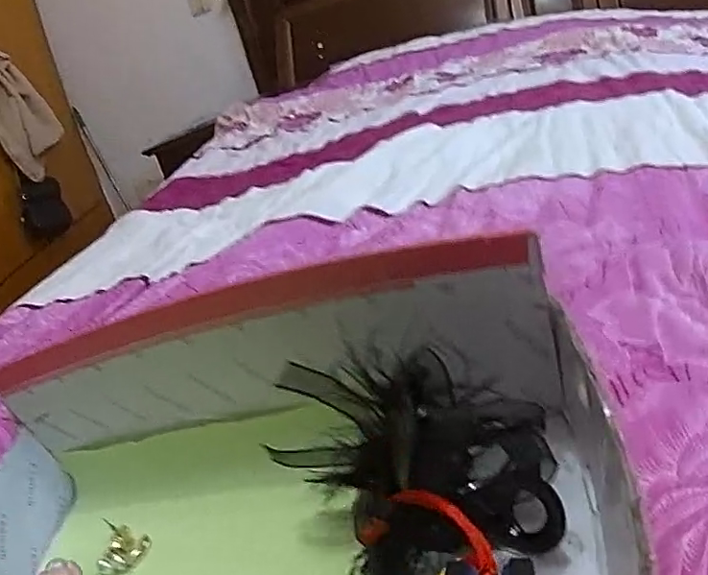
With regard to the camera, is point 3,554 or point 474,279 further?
point 3,554

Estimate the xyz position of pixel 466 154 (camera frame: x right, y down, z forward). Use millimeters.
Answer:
(107, -136, 576)

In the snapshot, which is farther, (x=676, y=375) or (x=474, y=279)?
(x=676, y=375)

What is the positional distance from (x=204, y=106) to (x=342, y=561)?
7.149ft

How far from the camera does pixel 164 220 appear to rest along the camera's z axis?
83.0cm

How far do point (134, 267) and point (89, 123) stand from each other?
198.5 centimetres

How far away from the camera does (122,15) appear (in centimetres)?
201.2

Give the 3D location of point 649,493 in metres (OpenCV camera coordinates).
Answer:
(0.092, 0.063, 0.160)

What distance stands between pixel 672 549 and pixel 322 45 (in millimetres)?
1868

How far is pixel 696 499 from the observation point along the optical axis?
0.149 m

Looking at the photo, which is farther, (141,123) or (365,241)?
(141,123)

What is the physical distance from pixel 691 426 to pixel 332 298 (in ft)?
0.435

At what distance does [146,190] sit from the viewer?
2.365 metres

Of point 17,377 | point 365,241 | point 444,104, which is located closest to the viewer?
point 17,377

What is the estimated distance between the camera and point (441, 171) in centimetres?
54.3

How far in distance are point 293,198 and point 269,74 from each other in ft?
4.803

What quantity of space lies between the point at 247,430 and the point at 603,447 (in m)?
0.152

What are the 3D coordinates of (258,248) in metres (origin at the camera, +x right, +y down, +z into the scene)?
(-0.078, -0.034, 0.477)

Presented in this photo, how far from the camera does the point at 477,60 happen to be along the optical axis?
1225 millimetres

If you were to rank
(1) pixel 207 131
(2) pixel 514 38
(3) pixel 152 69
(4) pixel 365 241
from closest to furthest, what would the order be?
1. (4) pixel 365 241
2. (2) pixel 514 38
3. (1) pixel 207 131
4. (3) pixel 152 69

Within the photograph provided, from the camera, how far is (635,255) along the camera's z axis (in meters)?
0.289

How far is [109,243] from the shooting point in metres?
0.813

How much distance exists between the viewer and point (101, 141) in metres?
2.307
